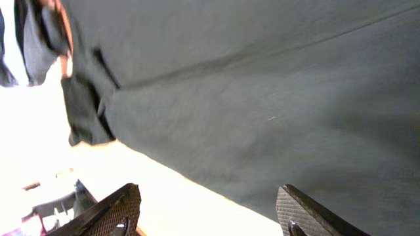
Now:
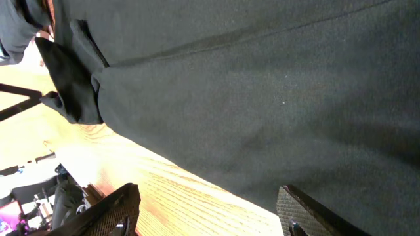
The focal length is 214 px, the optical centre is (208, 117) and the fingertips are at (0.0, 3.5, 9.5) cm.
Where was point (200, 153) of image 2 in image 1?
[203, 165]
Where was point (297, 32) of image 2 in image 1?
[279, 56]
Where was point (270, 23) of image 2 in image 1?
[255, 48]
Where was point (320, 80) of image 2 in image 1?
[303, 97]
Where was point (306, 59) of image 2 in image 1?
[289, 80]
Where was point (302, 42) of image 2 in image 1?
[282, 65]
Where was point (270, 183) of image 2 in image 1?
[267, 191]
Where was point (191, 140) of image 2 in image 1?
[195, 153]
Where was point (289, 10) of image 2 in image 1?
[272, 37]
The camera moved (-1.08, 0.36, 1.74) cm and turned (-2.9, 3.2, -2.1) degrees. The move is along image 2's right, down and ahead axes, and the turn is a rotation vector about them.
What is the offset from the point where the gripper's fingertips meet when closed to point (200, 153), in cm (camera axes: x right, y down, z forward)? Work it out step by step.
In image 1: (203, 165)
Lens distortion: small
Corrected for the turn = (203, 165) rotated by (2.9, -3.2, 2.1) degrees = (190, 153)
Shift in x = 190 - 200 = -10 px
Pixels from centre = 190 - 208 = -18 px
Depth = (focal length × move right - pixels from centre × move ahead) / shift = (214 × (-1.08) - (-18) × 1.74) / (-10) = (-231.12 - (-31.32)) / (-10) = -199.8 / (-10) = 20.0 cm
Right of the camera = (x - centre x) × depth / focal length = (200 - 208) × 20.0 / 214 = -0.7 cm
Down from the camera = (y - centre y) × depth / focal length = (153 - 117) × 20.0 / 214 = 3.4 cm
Offset = (right, down, depth) - fingertips = (-0.7, 3.4, 20.0) - (0.0, 3.5, 9.5) = (-0.7, -0.1, 10.5) cm
Between the fingers? no
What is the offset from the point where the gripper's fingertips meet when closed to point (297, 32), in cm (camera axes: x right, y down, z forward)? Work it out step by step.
In image 1: (279, 56)
Lens distortion: small
Corrected for the turn = (279, 56) rotated by (2.9, -3.2, 2.1) degrees = (269, 48)
Shift in x = 269 - 297 = -28 px
Pixels from centre = 269 - 208 = 61 px
Depth = (focal length × move right - pixels from centre × move ahead) / shift = (214 × (-1.08) - 61 × 1.74) / (-28) = (-231.12 - 106.14) / (-28) = -337.26 / (-28) = 12.0 cm
Right of the camera = (x - centre x) × depth / focal length = (297 - 208) × 12.0 / 214 = 5.0 cm
Down from the camera = (y - centre y) × depth / focal length = (32 - 117) × 12.0 / 214 = -4.8 cm
Offset = (right, down, depth) - fingertips = (5.0, -4.8, 12.0) - (0.0, 3.5, 9.5) = (5.0, -8.3, 2.5) cm
Between the fingers? no
